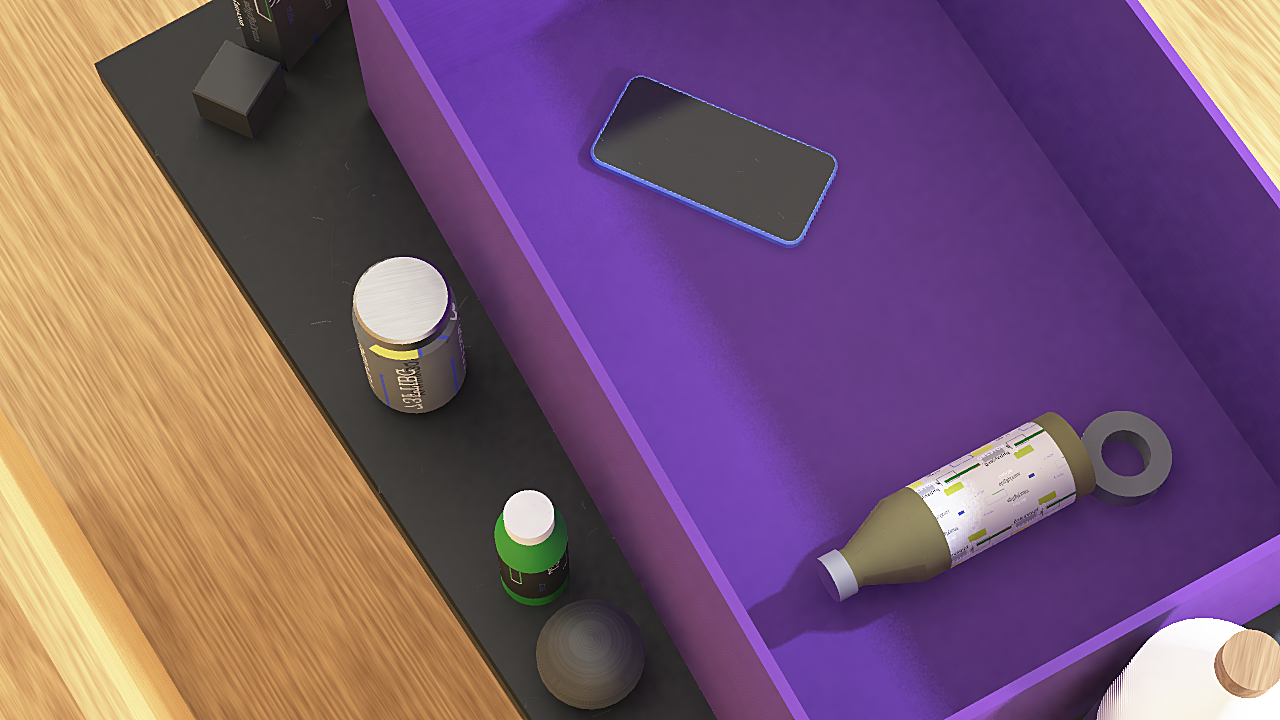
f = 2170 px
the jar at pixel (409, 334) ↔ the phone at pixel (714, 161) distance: 28 cm
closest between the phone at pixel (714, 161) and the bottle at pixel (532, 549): The bottle
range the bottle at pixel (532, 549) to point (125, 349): 97 cm
